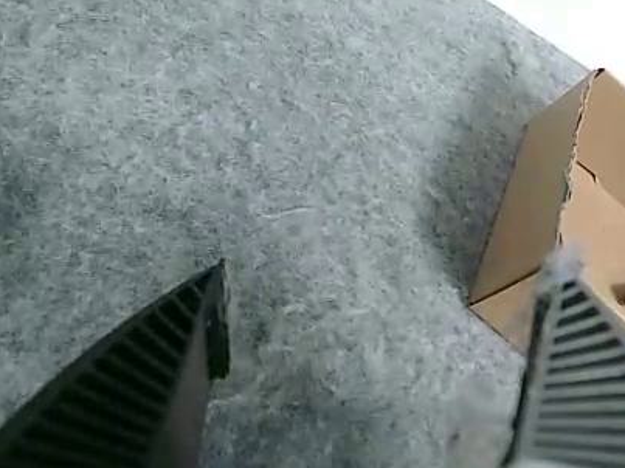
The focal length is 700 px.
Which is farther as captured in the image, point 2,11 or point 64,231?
point 2,11

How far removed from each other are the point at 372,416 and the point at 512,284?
0.266 feet

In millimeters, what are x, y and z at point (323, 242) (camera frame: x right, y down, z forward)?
(4, 3, 282)

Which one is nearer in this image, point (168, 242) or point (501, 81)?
point (168, 242)

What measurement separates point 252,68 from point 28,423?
0.790 ft

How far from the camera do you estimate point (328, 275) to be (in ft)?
0.903

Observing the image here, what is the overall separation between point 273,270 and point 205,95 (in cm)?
8.1

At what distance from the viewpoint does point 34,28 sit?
0.836ft

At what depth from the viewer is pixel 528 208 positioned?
0.324 meters

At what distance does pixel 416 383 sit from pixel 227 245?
9.0 cm

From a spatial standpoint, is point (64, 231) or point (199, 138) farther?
point (199, 138)

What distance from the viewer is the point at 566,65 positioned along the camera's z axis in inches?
18.56

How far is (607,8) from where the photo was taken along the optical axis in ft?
1.471

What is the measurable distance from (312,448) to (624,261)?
0.233 meters

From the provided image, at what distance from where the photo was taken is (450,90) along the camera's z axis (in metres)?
0.385

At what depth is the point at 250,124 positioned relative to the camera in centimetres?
29.2

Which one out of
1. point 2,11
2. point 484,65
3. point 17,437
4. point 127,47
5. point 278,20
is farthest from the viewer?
point 484,65

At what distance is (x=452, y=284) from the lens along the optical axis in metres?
0.311

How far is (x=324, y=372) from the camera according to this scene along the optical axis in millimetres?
253

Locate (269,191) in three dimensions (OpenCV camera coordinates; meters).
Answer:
(-0.017, -0.017, 0.279)

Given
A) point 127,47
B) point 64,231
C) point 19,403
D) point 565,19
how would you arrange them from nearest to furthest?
point 19,403 < point 64,231 < point 127,47 < point 565,19

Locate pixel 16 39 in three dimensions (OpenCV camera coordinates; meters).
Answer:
(-0.109, -0.072, 0.248)

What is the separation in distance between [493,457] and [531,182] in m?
0.132
